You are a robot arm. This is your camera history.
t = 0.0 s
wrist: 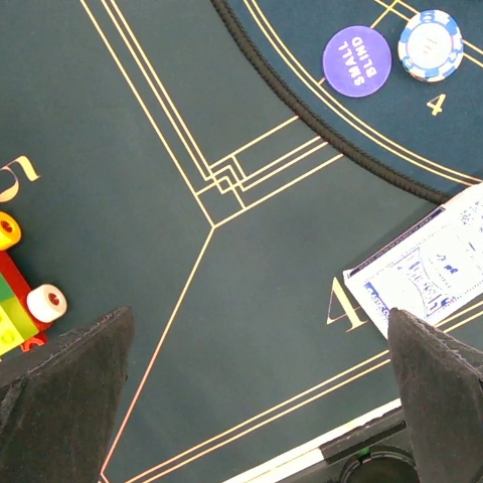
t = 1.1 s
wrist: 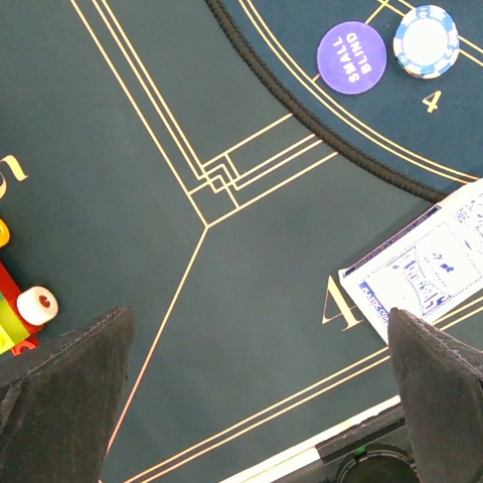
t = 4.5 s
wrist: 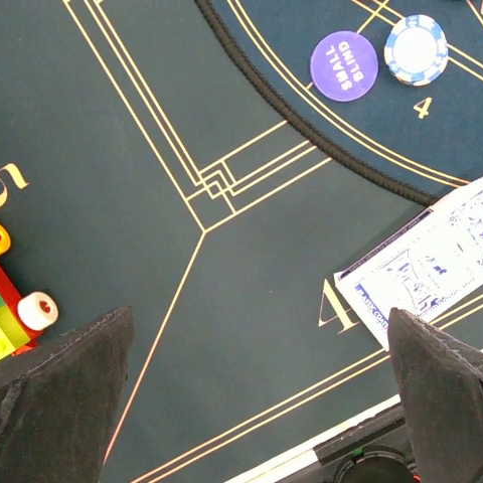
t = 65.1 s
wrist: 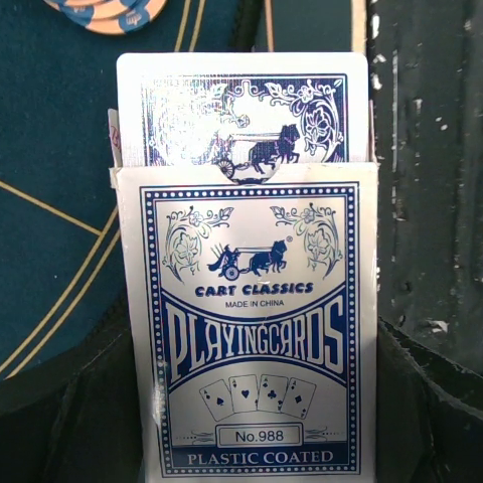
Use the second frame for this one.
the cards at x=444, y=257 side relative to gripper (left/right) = Right
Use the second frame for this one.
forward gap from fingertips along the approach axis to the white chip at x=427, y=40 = 20.3 centimeters
